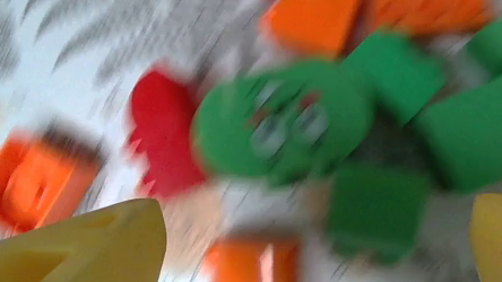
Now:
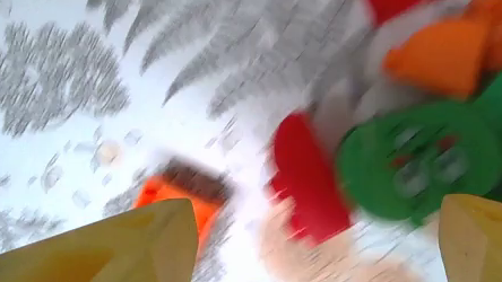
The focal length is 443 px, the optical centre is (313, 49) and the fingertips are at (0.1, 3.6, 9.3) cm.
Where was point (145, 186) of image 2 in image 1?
[21, 150]
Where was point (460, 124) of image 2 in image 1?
[322, 81]
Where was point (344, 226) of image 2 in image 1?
[194, 182]
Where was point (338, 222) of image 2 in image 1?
[188, 178]
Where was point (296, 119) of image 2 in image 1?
[158, 74]
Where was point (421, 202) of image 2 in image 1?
[278, 161]
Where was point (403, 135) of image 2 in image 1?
[263, 92]
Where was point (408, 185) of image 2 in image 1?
[266, 143]
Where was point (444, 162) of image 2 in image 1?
[305, 121]
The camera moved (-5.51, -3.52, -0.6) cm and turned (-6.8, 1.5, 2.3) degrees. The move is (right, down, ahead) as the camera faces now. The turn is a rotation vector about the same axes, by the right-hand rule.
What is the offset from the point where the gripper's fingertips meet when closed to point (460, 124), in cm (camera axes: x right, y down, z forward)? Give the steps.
Match in image 1: (322, 81)
Lens distortion: small
Without the rotation = (322, 81) rotated by (6.8, -1.5, -2.3) degrees = (311, 28)
Parallax in x = 311 - 460 = -149 px
Pixels from centre = 311 - 313 = -2 px
Depth = (focal length * move right - pixels from centre * move ahead) / parallax = (443 * (-5.51) - (-2) * (-0.6)) / (-149) = (-2440.93 - 1.2) / (-149) = -2442.13 / (-149) = 16.4 cm
Right of the camera = (x - centre x) * depth / focal length = (460 - 313) * 16.4 / 443 = 5.4 cm
Down from the camera = (y - centre y) * depth / focal length = (124 - 49) * 16.4 / 443 = 2.8 cm
From the fingertips = (right, down, depth) - fingertips = (5.4, 2.8, 16.4) - (0.1, 3.6, 9.3) = (5.3, -0.8, 7.1) cm
Would the fingertips close on that exact spot? no
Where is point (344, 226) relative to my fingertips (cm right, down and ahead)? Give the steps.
Match in image 1: (194, 182)
Lens distortion: small
Without the rotation = (194, 182) rotated by (6.8, -1.5, -2.3) degrees = (189, 132)
Parallax in x = 189 - 344 = -155 px
Pixels from centre = 189 - 313 = -124 px
Depth = (focal length * move right - pixels from centre * move ahead) / parallax = (443 * (-5.51) - (-124) * (-0.6)) / (-155) = (-2440.93 - 74.4) / (-155) = -2515.33 / (-155) = 16.2 cm
Right of the camera = (x - centre x) * depth / focal length = (344 - 313) * 16.2 / 443 = 1.1 cm
Down from the camera = (y - centre y) * depth / focal length = (226 - 49) * 16.2 / 443 = 6.5 cm
From the fingertips = (right, down, depth) - fingertips = (1.1, 6.5, 16.2) - (0.1, 3.6, 9.3) = (1.0, 2.9, 6.9) cm
Would the fingertips close on that exact spot? no
